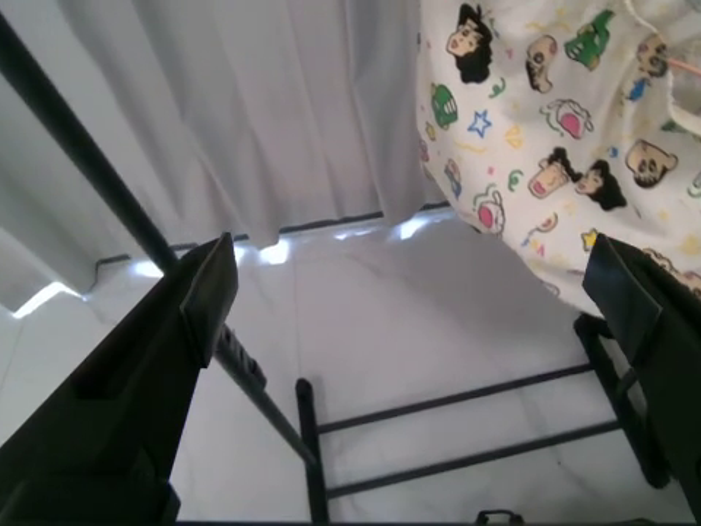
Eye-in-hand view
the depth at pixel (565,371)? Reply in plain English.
I'd estimate 1111 millimeters.
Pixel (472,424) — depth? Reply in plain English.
Pixel (472,424) sits about 1078 millimeters away.
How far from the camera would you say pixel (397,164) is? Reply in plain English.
The depth is 1274 millimeters.
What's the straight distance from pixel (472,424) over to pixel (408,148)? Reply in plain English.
Close to 704 millimeters.
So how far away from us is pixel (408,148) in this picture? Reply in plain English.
1236 millimeters.
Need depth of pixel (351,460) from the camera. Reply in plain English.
Estimated at 1067 millimeters.
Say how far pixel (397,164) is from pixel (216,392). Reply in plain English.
Roughly 753 millimeters in a straight line.
